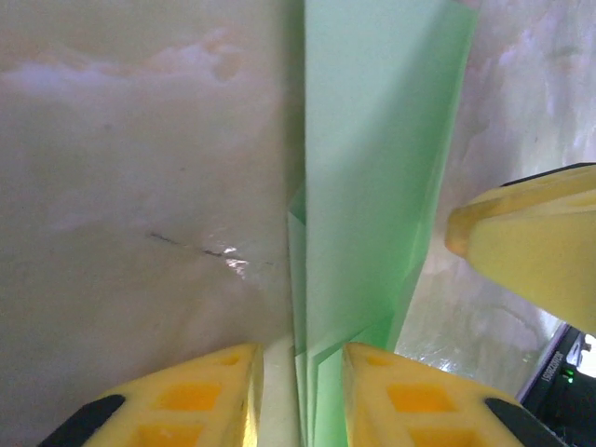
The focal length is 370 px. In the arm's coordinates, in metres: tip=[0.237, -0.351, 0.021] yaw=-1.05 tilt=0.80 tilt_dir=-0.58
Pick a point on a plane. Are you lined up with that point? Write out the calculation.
Plane: pixel (373, 141)
Spot straight below the gripper: (282, 327)
Offset right in the image ≈ 0.035 m
Offset up in the image ≈ 0.051 m
Image right, in the arm's axes = (cos(yaw), sin(yaw)) = (cos(-1.05), sin(-1.05)) = (0.498, -0.867)
Image up, in the arm's axes = (-sin(yaw), cos(yaw)) = (0.867, 0.498)
Move = offset right × image right + offset up × image up = 0.035 × (0.498, -0.867) + 0.051 × (0.867, 0.498) = (0.062, -0.005) m
Goal = tip + move = (0.237, -0.351) + (0.062, -0.005) = (0.299, -0.356) m
Distance to move = √(0.062² + (-0.005)²) = 0.062 m
Lined up (within 0.02 m)? 0.062 ≥ 0.02, so no
